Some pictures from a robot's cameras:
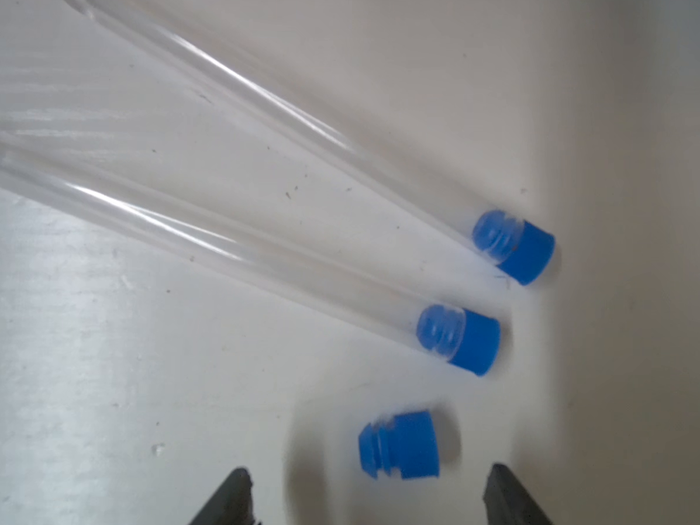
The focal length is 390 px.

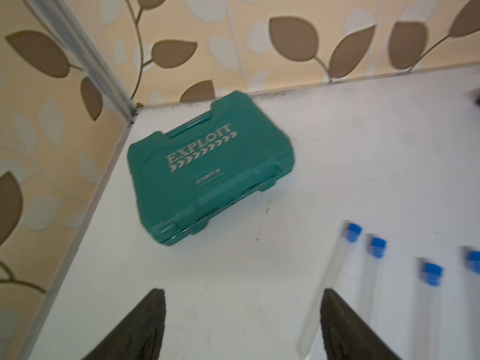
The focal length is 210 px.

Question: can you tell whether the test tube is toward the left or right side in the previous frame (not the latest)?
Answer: left

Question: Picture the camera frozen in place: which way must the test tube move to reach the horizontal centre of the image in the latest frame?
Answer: left

